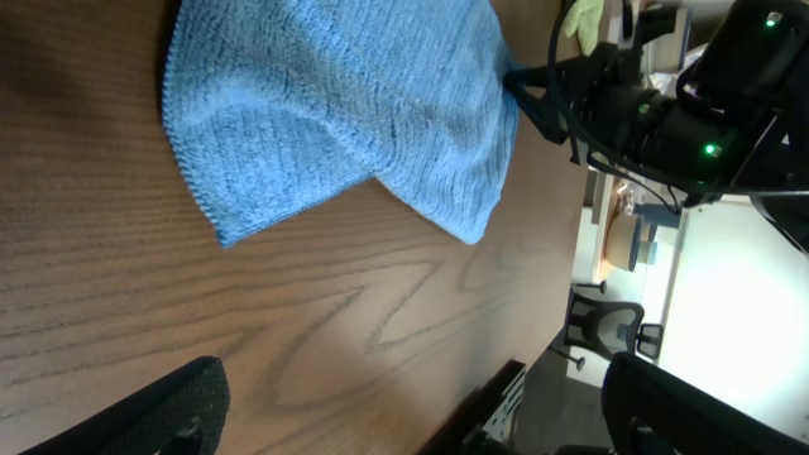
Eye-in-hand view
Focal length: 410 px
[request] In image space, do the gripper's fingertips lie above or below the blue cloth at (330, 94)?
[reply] below
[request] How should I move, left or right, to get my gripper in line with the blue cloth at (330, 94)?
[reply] left
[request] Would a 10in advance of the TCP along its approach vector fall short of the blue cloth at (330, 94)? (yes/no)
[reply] no
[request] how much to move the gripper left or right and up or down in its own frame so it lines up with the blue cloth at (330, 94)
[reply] 1.6in to the left, 1.6in up
